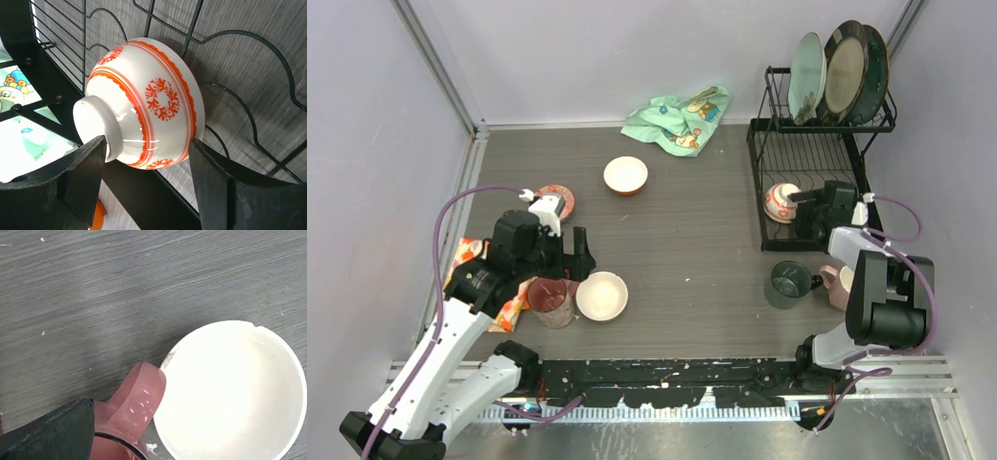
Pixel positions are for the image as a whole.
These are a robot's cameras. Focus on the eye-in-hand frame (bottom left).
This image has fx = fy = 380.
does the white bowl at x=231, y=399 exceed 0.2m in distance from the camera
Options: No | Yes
Yes
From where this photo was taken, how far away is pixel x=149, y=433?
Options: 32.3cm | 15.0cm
32.3cm
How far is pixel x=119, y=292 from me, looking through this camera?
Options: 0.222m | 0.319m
0.319m
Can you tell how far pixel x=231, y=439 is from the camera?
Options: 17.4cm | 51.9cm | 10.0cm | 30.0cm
30.0cm
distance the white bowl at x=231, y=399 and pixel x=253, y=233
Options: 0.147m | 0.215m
0.147m
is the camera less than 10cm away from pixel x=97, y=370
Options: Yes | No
No
